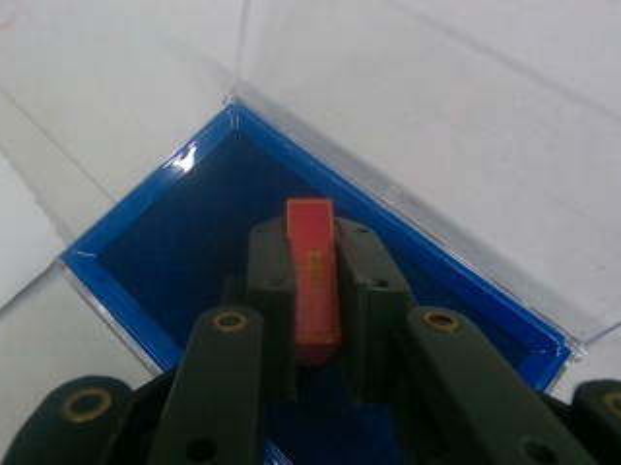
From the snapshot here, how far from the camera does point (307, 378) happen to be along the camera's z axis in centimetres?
11.2

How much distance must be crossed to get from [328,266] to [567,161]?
4.66 inches

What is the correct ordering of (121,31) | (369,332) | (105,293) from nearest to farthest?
(369,332) < (105,293) < (121,31)

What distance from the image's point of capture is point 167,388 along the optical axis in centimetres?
6.6

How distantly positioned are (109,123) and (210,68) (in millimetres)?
50

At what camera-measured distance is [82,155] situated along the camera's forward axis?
0.164 meters

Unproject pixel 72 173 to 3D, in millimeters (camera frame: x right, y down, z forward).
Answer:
(-95, -24, 161)

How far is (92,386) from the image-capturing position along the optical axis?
0.058 m

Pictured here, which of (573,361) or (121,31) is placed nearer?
(573,361)

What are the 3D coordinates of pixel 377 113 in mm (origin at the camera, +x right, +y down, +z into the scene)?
(26, -48, 172)

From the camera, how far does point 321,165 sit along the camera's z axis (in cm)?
14.2

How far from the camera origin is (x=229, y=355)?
6.2 centimetres

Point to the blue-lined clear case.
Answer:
(152, 256)

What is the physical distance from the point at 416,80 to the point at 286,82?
0.054 m

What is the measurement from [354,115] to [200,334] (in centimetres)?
12.8

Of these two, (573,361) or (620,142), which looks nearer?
(573,361)

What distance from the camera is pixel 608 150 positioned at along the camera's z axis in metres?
0.166

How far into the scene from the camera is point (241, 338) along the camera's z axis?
0.218 feet
